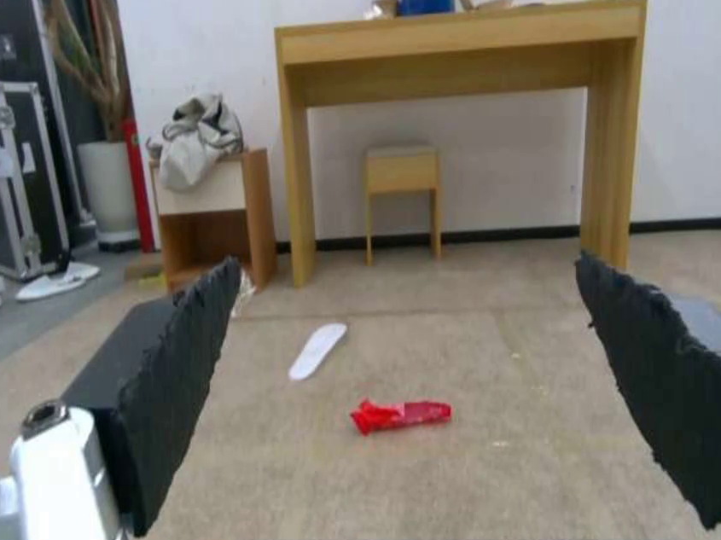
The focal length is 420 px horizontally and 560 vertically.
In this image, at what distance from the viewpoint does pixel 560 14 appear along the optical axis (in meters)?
1.54

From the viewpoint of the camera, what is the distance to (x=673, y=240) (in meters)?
1.88

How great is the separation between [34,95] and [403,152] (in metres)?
1.89

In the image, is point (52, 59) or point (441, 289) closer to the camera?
point (441, 289)

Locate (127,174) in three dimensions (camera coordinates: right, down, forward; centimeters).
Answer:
(-134.4, -41.5, 245.0)

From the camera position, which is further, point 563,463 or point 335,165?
point 335,165

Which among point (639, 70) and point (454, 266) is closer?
point (639, 70)

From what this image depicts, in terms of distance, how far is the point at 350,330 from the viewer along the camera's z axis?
4.578ft

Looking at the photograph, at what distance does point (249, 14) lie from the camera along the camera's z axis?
6.742 feet

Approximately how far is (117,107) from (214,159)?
4.532 feet

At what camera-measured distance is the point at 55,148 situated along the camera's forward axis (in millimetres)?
2519

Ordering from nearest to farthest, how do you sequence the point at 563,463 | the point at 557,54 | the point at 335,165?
the point at 563,463
the point at 557,54
the point at 335,165

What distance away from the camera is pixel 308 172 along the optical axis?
2.01m

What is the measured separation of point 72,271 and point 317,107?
54.17 inches

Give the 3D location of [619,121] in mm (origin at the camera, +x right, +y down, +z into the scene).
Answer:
(1005, -434, 1572)

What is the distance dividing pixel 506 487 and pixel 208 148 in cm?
139.4

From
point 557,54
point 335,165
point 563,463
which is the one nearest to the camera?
point 563,463

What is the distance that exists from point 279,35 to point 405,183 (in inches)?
27.17

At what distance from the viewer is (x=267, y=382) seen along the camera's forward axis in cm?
116.9

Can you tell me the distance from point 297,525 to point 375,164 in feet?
4.34

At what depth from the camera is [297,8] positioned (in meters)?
2.02

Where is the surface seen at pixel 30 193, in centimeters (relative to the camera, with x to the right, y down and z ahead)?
(-165.6, -28.9, 214.5)

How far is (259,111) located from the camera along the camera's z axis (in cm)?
214.5
